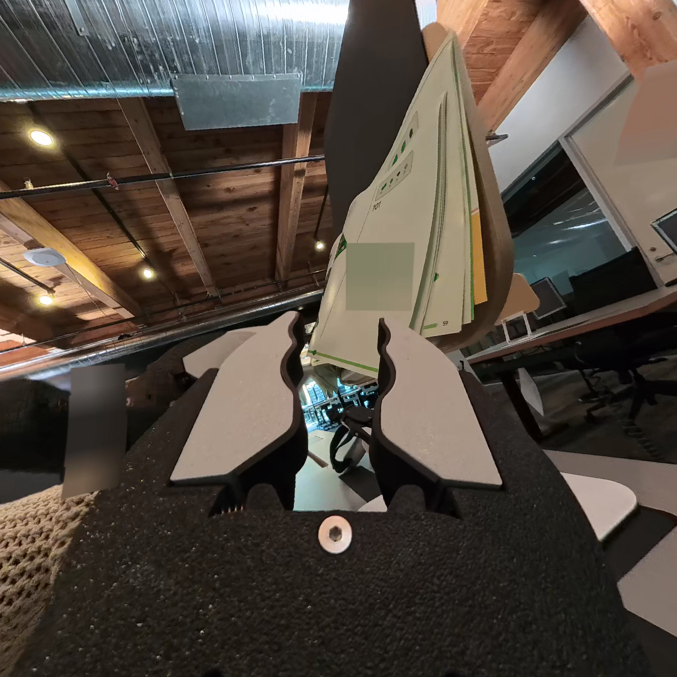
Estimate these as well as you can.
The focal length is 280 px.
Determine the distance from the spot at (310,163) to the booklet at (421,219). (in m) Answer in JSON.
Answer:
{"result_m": 3.76}
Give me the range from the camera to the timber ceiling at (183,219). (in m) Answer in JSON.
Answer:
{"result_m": 2.95}
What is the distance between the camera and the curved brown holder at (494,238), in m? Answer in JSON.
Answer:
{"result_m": 0.14}
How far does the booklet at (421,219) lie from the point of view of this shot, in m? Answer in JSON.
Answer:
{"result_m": 0.19}
